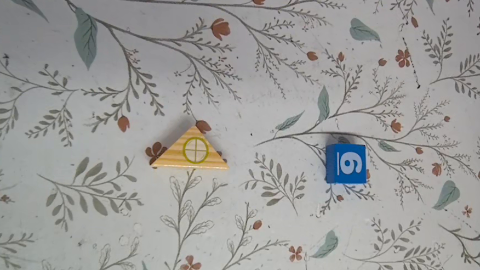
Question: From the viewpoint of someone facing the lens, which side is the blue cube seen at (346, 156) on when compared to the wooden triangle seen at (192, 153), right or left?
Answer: left

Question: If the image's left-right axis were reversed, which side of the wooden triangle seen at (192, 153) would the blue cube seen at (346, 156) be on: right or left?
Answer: left

